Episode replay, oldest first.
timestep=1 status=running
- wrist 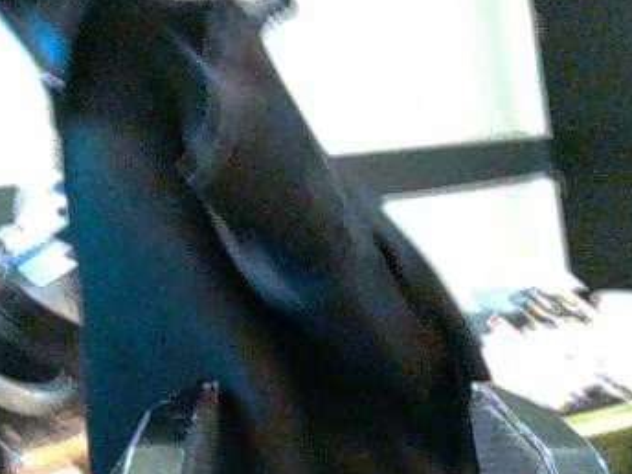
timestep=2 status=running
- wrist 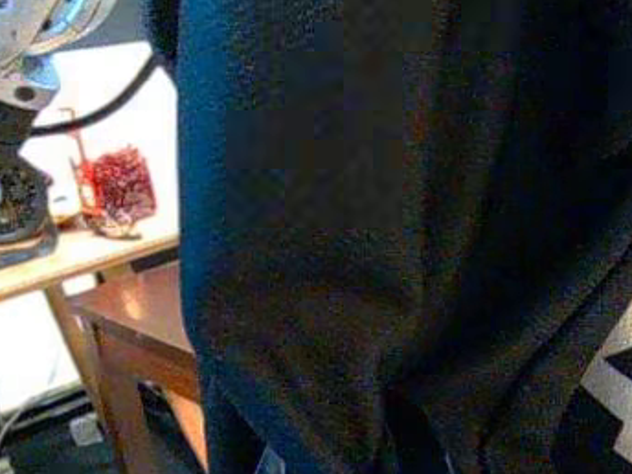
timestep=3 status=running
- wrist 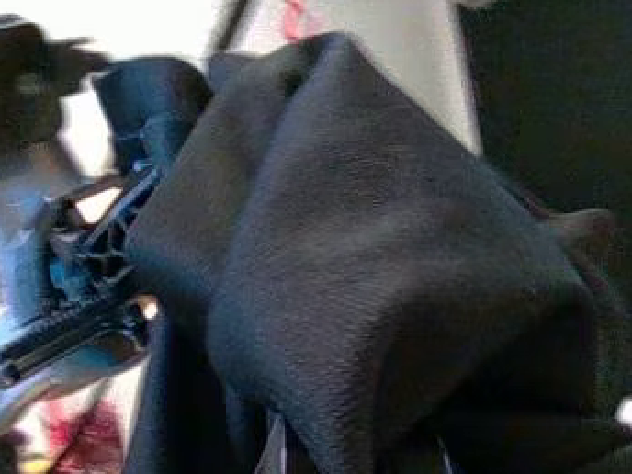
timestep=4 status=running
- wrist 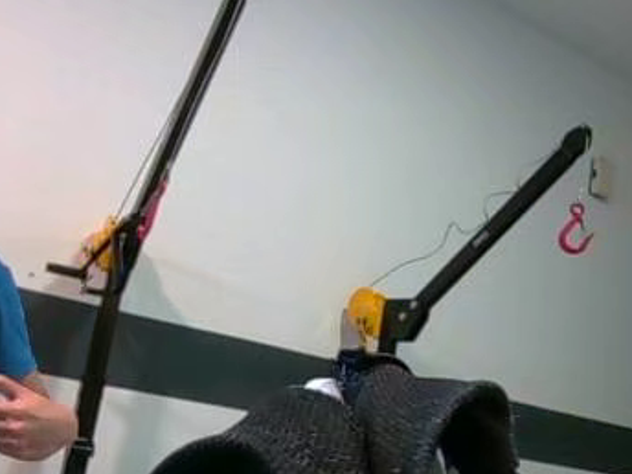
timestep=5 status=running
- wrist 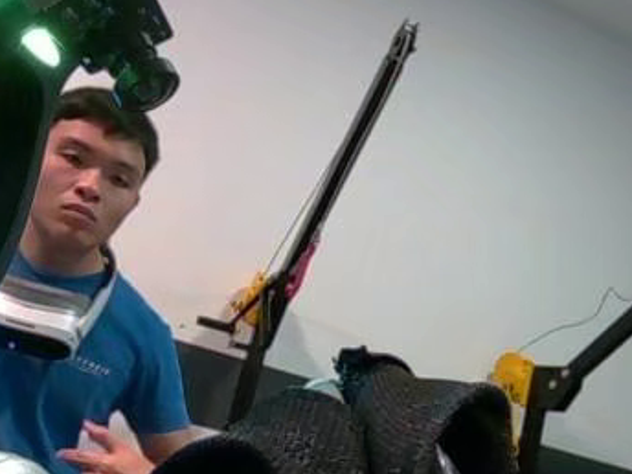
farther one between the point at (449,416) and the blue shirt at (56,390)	blue shirt at (56,390)
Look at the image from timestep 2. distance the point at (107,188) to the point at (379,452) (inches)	41
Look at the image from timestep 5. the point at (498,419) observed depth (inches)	4
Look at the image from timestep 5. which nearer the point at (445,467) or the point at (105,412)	point at (445,467)
